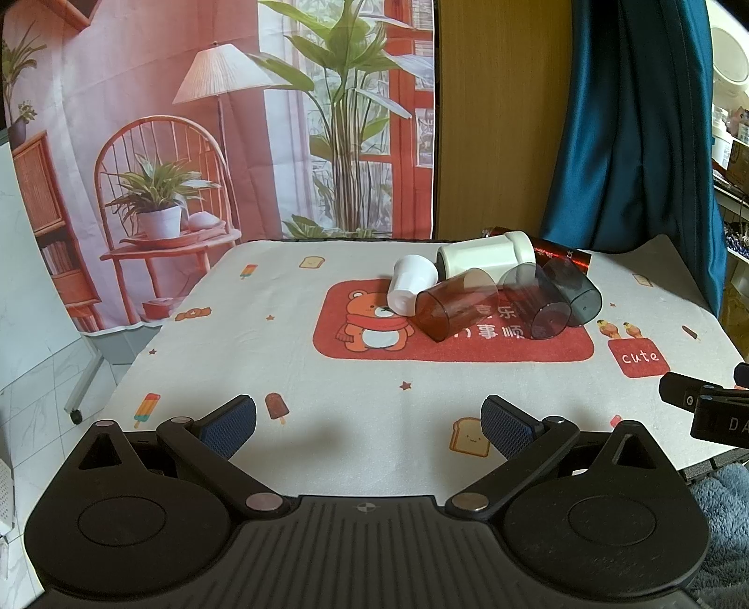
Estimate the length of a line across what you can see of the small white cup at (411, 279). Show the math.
Real size ~ 8.4 cm
Opposite edges: (390, 309), (426, 258)
Apparent size = sqrt((426 - 390)**2 + (309 - 258)**2) = 62 px
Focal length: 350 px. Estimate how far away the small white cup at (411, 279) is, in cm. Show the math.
Distance = focal length * real size / apparent size = 350 * 8.4 / 62 = 47.4 cm
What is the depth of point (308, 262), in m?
0.592
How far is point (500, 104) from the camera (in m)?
0.568
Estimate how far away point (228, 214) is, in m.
0.784
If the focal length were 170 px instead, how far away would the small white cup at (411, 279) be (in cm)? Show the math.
Distance = focal length * real size / apparent size = 170 * 8.4 / 62 = 23.0 cm
